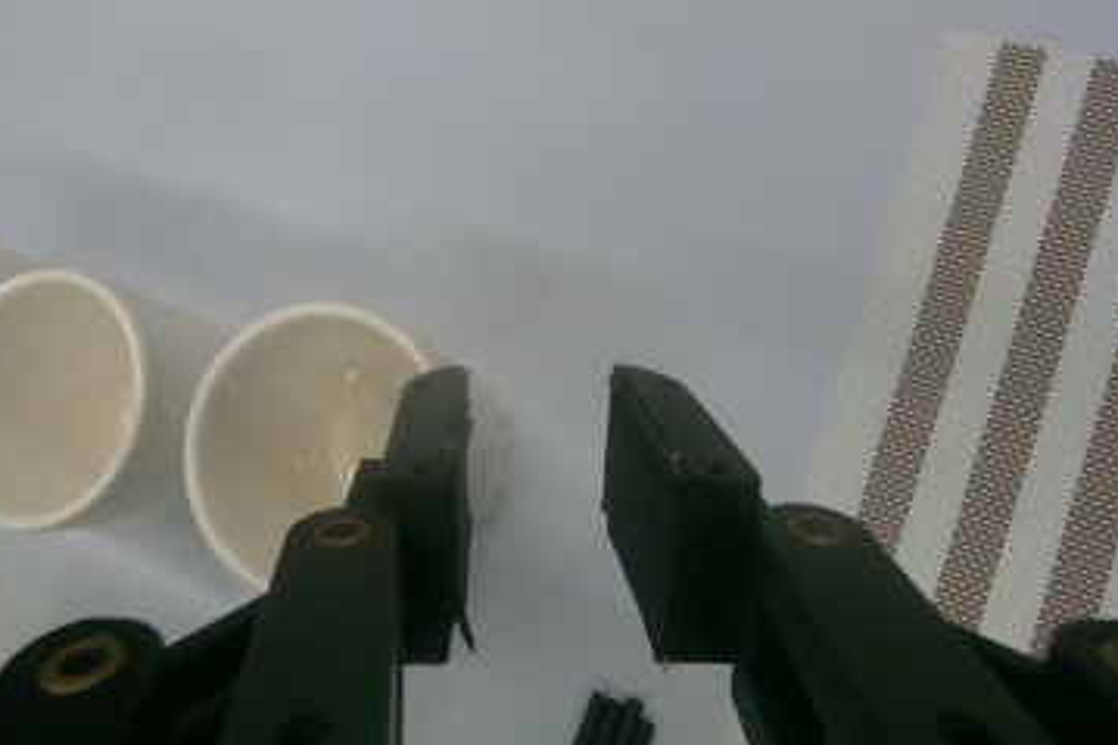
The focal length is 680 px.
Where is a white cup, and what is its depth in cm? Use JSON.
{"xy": [70, 366], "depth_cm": 18.8}
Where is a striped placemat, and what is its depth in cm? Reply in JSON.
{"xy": [979, 447], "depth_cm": 17.3}
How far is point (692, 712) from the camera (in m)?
0.180
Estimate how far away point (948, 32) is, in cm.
18.7
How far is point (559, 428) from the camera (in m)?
0.198
